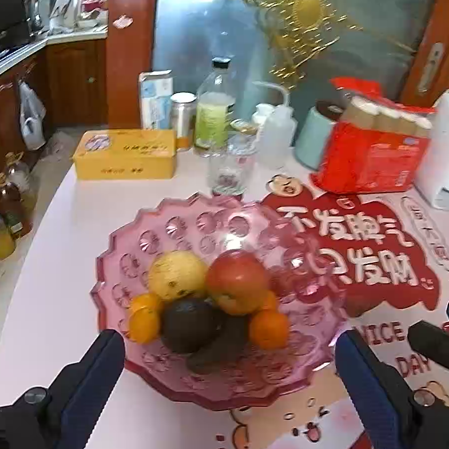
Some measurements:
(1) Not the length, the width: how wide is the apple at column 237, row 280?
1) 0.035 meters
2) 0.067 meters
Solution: 2
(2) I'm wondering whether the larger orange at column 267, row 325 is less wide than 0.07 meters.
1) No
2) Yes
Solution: 2
